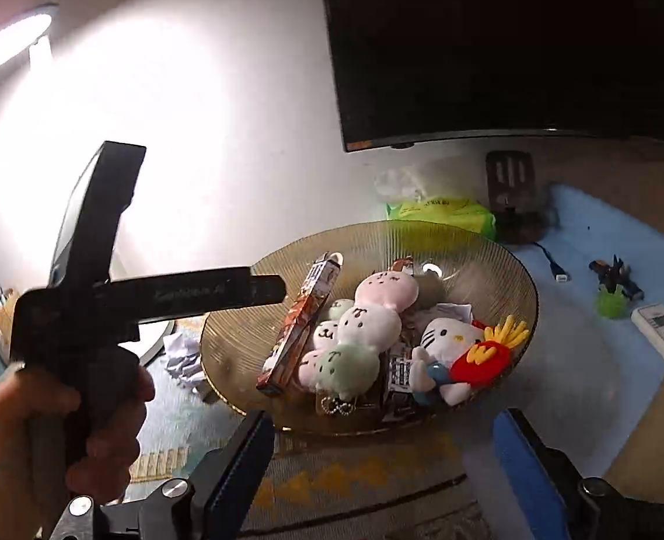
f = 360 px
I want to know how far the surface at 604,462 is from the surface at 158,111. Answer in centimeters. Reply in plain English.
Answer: ~59.4cm
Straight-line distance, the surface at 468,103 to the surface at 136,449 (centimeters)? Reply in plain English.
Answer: 43.3cm or so.
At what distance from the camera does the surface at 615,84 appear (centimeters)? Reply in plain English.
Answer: It's 35.2cm away.
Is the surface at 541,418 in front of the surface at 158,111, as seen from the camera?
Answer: yes
